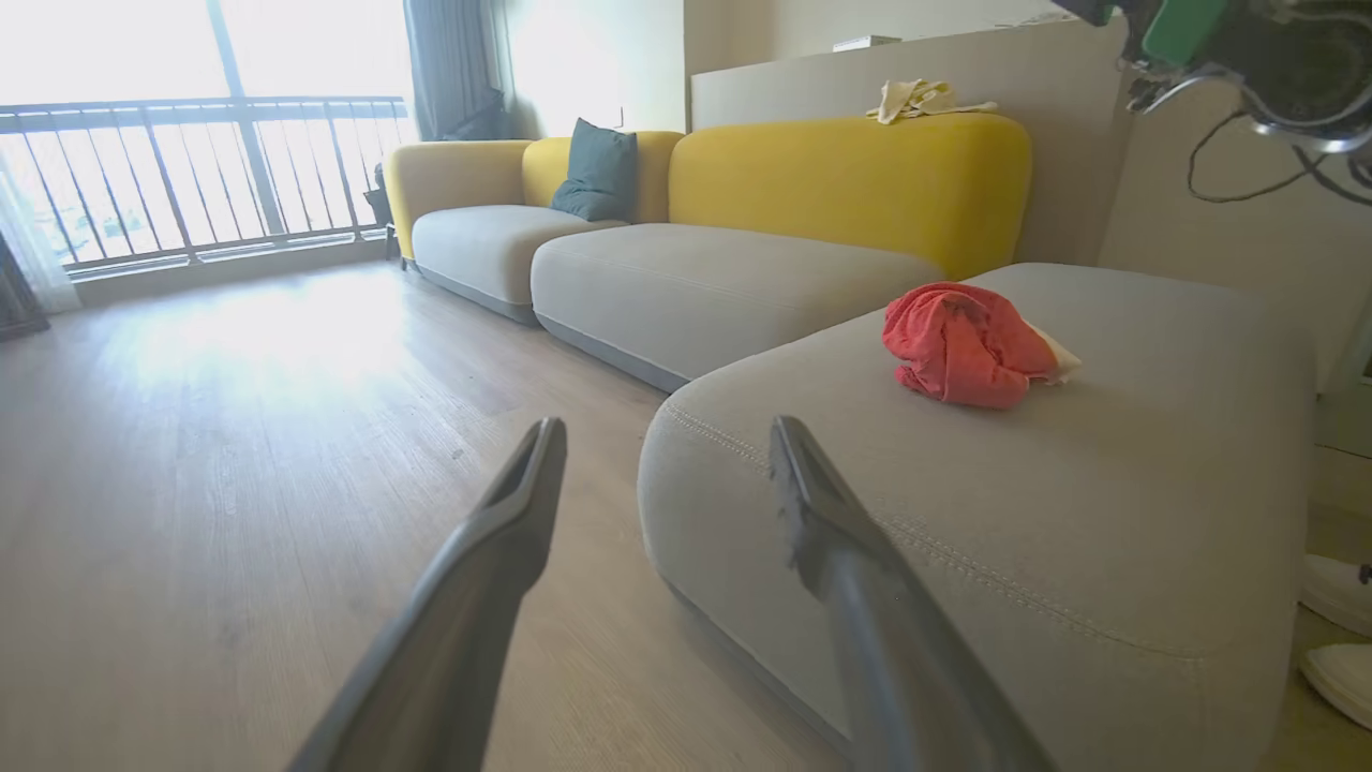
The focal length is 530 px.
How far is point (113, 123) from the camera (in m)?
2.278
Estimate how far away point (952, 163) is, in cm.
115.9
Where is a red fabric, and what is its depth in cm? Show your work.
Position in the image: (959, 336)
Endpoints: (961, 402), (980, 288)
Size in the image = √((980 - 961)² + (402 - 288)²) = 116 px
Actual size ≈ 11.4 cm
Depth = focal length · actual size / size in the image = 530 · 11.4 / 116 = 52.1 cm
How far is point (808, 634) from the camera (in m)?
0.476
